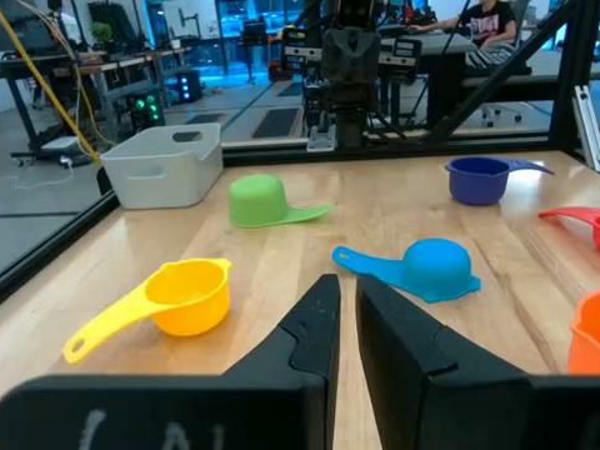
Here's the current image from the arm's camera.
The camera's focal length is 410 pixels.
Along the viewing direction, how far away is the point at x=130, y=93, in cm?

Roughly 459.6 cm

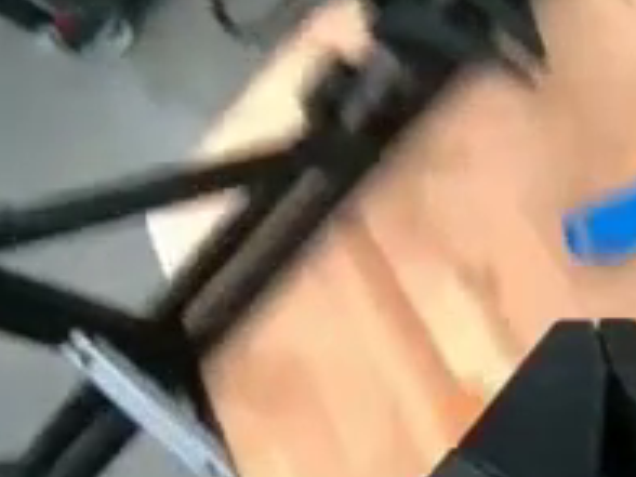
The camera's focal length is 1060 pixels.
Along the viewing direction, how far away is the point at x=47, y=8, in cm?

Roughly 287.3 cm

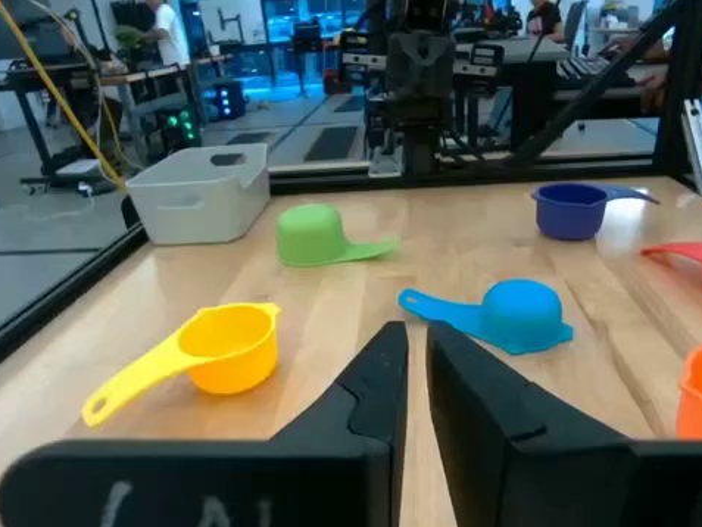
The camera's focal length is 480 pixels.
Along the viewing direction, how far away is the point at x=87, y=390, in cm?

Roughly 36.3 cm

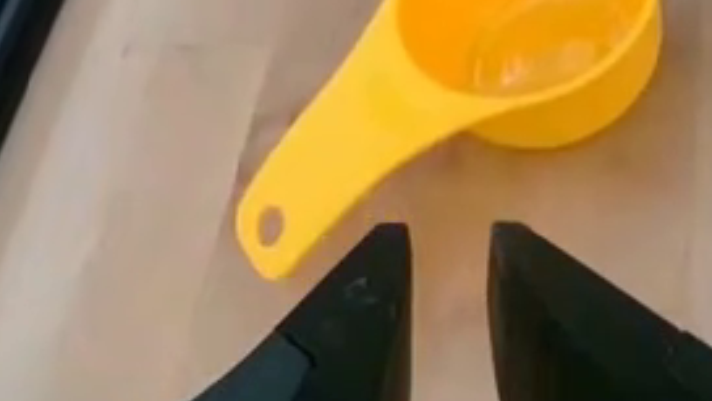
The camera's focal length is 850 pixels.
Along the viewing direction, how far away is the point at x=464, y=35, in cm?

Roughly 24.8 cm

